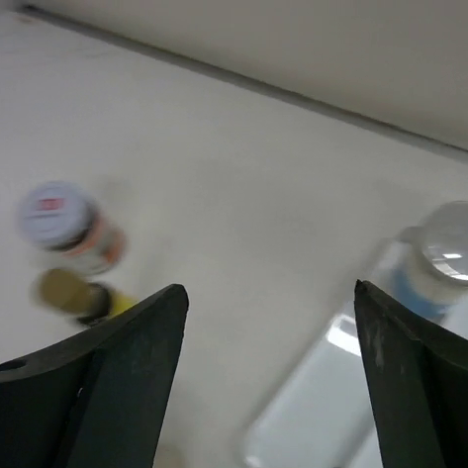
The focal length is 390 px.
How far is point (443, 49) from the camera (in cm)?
37.1
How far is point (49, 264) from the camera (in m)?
0.421
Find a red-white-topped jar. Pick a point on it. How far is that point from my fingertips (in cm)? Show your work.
Where the fingertips would meet: at (270, 291), depth ~ 14.9 cm
Red-white-topped jar: at (62, 222), depth ~ 33.8 cm
Ahead = object depth - fingertip depth = 33.8 - 14.9 = 18.9 cm
Right of the fingertips ~ -18.7 cm
Down from the fingertips ~ -3.5 cm
Distance = sqrt(ahead**2 + right**2 + down**2) = sqrt(18.9**2 + (-18.7)**2 + (-3.5)**2) = 26.8 cm
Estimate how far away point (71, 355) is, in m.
0.080
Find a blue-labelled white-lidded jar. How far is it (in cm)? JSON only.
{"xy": [463, 247], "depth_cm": 24.5}
